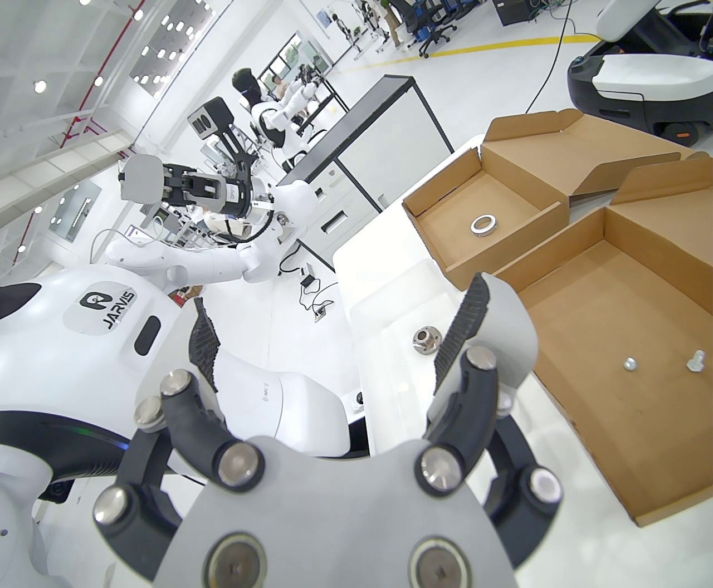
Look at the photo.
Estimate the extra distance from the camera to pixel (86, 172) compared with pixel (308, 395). It's 4.06 m farther away.
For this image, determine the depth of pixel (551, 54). Roughly 1.92 m.
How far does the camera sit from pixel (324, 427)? Roughly 0.54 m.
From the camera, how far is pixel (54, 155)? That's 4.26 m.
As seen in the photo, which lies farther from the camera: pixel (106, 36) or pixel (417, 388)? My answer is pixel (106, 36).
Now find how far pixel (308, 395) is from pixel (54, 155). About 6.60 m.
